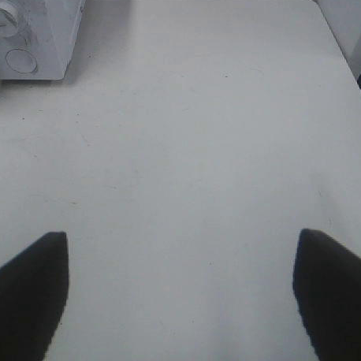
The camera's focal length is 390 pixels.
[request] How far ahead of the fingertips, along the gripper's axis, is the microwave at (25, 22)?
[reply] 36.9 centimeters
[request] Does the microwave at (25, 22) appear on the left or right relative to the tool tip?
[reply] Left
